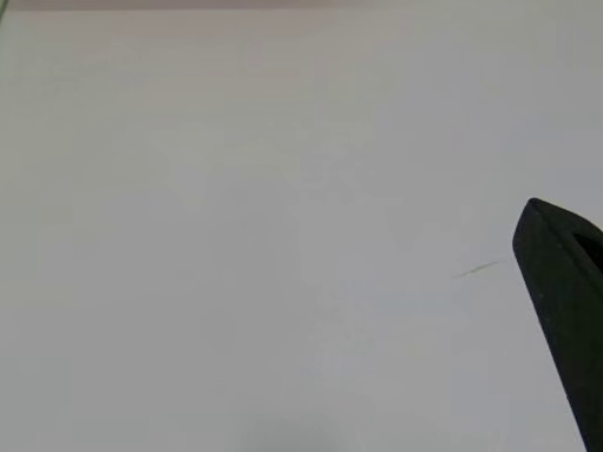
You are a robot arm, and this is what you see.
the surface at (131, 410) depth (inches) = 9
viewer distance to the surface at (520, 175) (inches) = 13
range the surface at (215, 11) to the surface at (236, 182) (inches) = 6
